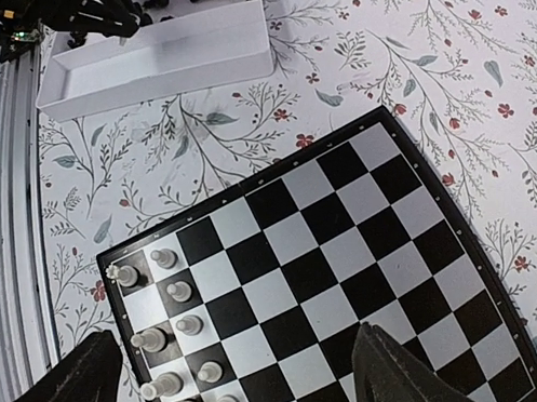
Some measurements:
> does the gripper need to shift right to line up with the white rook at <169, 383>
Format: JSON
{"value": false}
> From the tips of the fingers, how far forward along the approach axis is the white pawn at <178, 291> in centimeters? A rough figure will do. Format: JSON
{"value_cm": 14}
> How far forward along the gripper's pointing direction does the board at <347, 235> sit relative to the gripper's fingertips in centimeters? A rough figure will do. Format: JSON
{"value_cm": 15}
